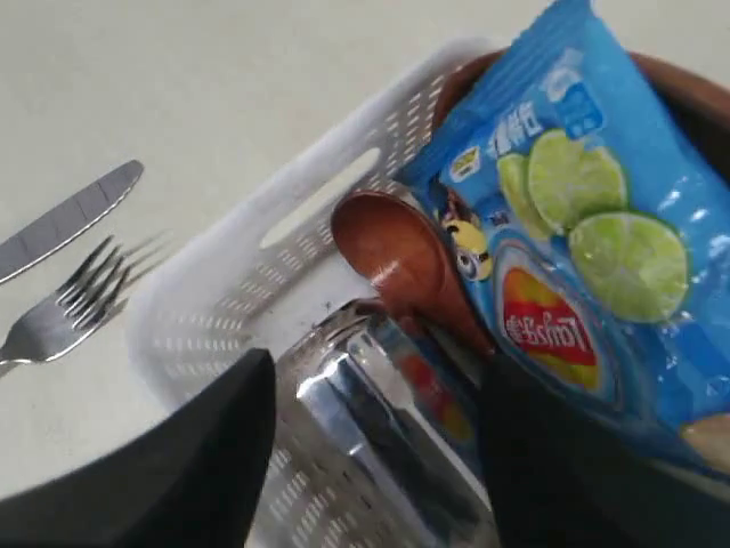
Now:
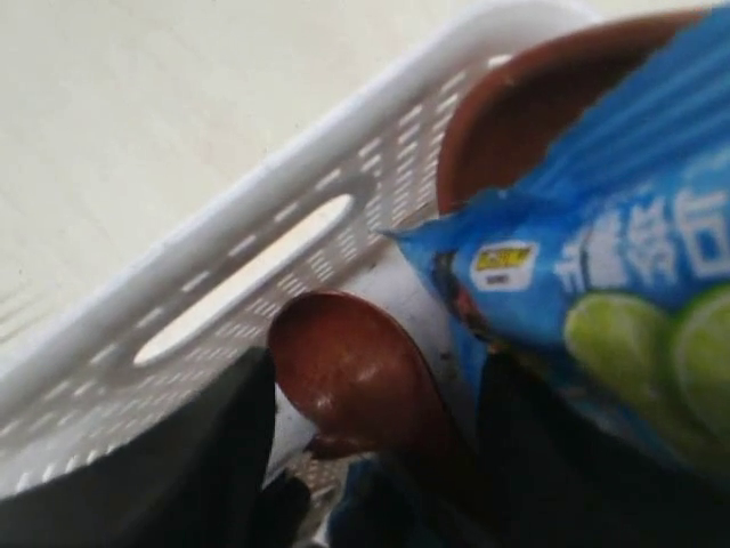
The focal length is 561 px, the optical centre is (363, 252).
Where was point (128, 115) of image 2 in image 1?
[240, 123]
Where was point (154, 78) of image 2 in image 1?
[256, 98]
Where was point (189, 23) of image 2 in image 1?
[278, 61]
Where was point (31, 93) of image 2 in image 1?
[175, 110]
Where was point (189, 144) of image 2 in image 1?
[281, 140]
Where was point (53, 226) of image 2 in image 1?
[194, 197]
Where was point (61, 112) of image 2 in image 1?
[195, 122]
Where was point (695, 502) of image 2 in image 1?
on the gripper
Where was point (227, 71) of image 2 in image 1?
[304, 92]
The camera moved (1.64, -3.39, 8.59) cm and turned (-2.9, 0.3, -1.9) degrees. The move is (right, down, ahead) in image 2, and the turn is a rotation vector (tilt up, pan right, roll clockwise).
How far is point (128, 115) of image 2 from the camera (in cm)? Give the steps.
Match in image 1: (240, 123)
Lens distortion: small
With the camera's turn undone = (240, 123) rotated by (2.9, -0.3, 1.9) degrees = (240, 88)
Parallax in x = 240 − 128 = 112 px
Pixels from centre = 240 − 363 = -123 px
Depth = (focal length × move right − pixels from centre × move ahead) ÷ parallax = (561 × 1.64 − (-123) × 8.59) ÷ 112 = (920.04 − (-1056.57)) ÷ 112 = 1976.61 ÷ 112 = 17.6 cm
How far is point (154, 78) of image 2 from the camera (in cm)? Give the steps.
Match in image 1: (256, 98)
Lens distortion: small
With the camera's turn undone = (256, 98) rotated by (2.9, -0.3, 1.9) degrees = (257, 63)
Parallax in x = 257 − 154 = 103 px
Pixels from centre = 257 − 363 = -106 px
Depth = (focal length × move right − pixels from centre × move ahead) ÷ parallax = (561 × 1.64 − (-106) × 8.59) ÷ 103 = (920.04 − (-910.54)) ÷ 103 = 1830.58 ÷ 103 = 17.8 cm
